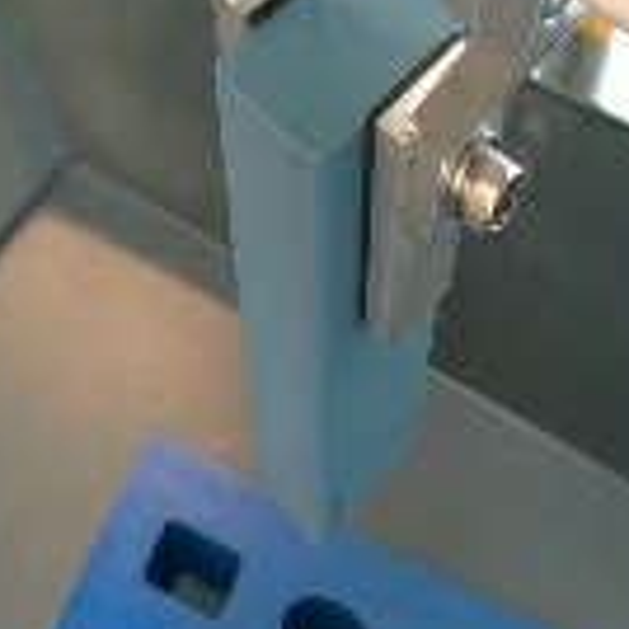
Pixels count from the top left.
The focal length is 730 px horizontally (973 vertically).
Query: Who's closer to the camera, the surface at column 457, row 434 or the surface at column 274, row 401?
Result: That's the surface at column 274, row 401.
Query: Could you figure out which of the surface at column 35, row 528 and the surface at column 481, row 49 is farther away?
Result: That's the surface at column 35, row 528.
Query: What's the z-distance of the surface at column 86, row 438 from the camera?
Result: The surface at column 86, row 438 sits about 43.9 centimetres away.
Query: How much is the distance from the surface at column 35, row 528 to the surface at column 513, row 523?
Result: Straight line: 27.6 centimetres.
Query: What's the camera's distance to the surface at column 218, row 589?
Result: Close to 38.5 centimetres.
